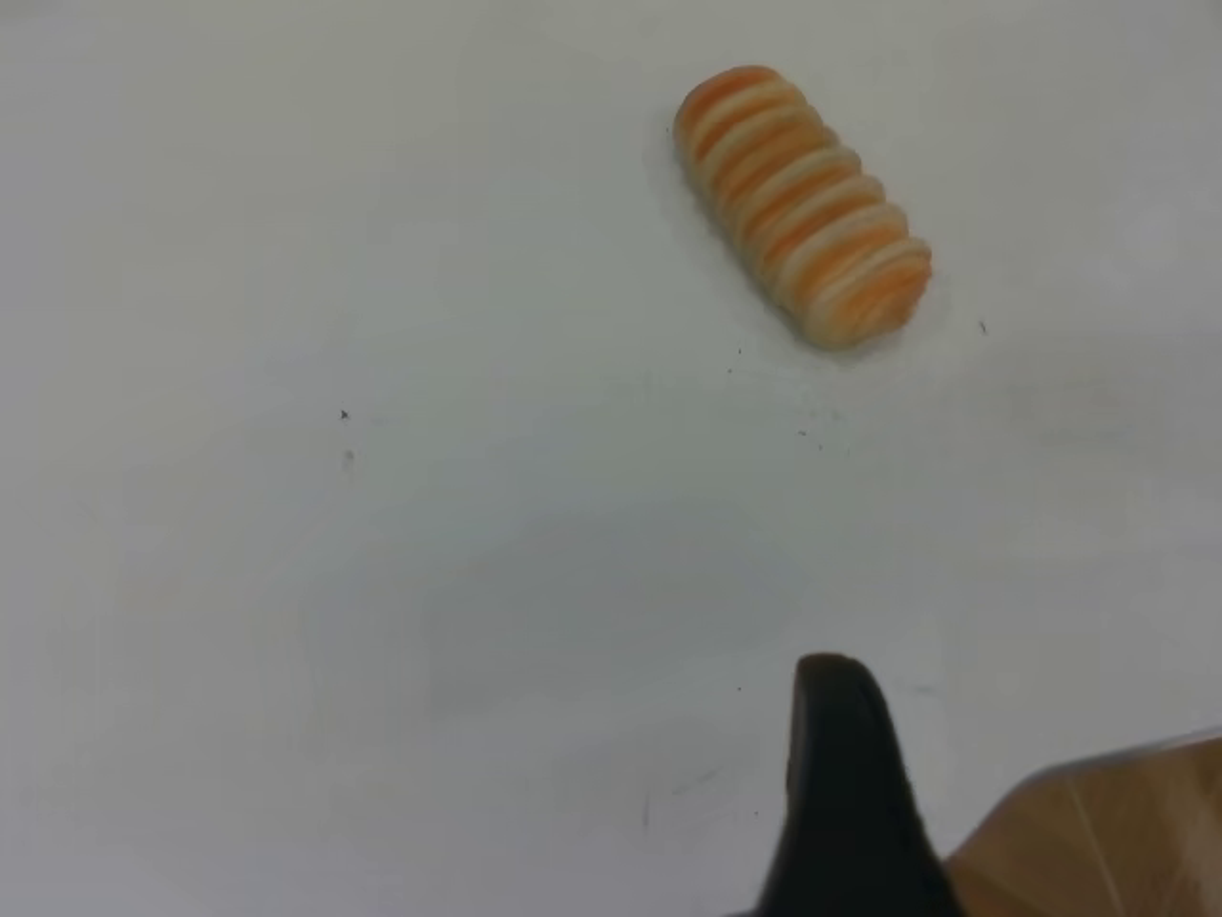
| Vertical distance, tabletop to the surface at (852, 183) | 4 centimetres. |
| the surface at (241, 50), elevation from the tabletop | 0 centimetres. |
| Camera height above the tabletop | 43 centimetres. |
